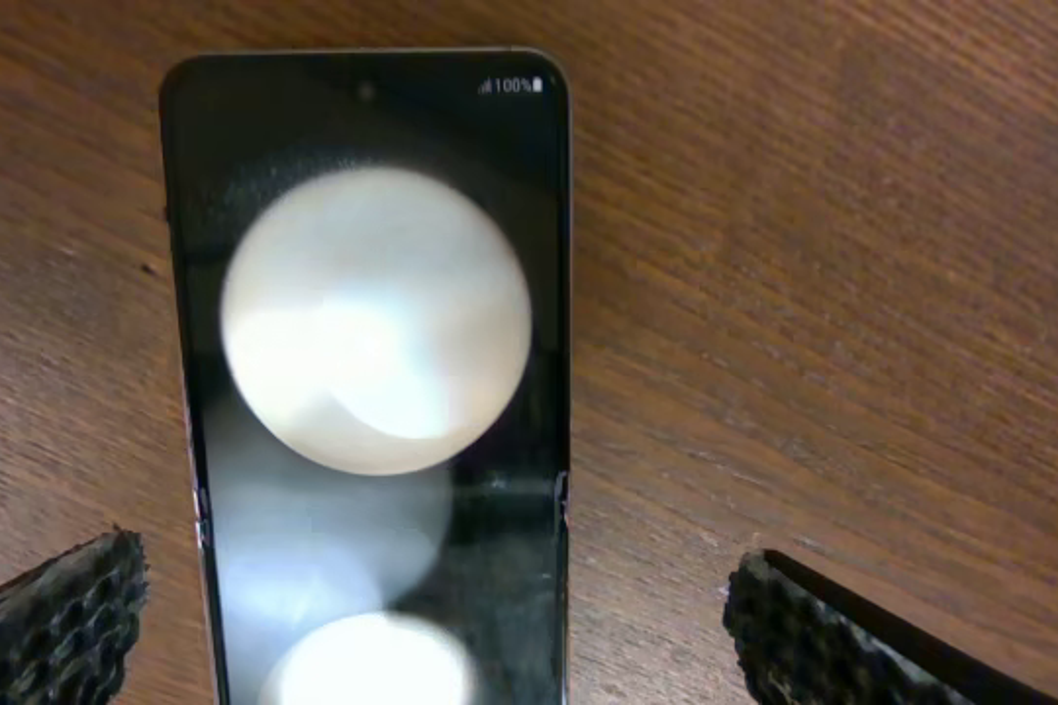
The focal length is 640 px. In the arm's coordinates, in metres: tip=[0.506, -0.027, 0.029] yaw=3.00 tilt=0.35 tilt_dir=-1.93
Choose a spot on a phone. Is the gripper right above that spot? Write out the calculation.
Phone: pixel (367, 165)
Going straight down, the gripper lands at: (433, 513)
Offset right in the image ≈ -0.012 m
Offset up in the image ≈ 0.065 m
Image right, in the arm's axes = (cos(yaw), sin(yaw)) = (cos(3.00), sin(3.00)) = (-0.990, 0.141)
Image up, in the arm's axes = (-sin(yaw), cos(yaw)) = (-0.141, -0.990)
Move = offset right × image right + offset up × image up = -0.012 × (-0.990, 0.141) + 0.065 × (-0.141, -0.990) = (0.003, -0.066) m
Target = tip + move = (0.506, -0.027) + (0.003, -0.066) = (0.509, -0.093) m
Distance to move = √(0.003² + (-0.066)²) = 0.066 m
Lined up (within 0.02 m)? 0.066 ≥ 0.02, so no
